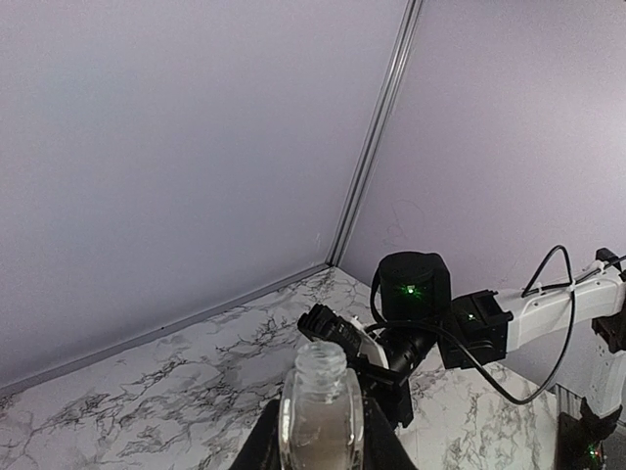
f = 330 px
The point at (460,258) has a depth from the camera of 77cm.
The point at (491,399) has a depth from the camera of 57cm.
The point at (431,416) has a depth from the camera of 50cm.
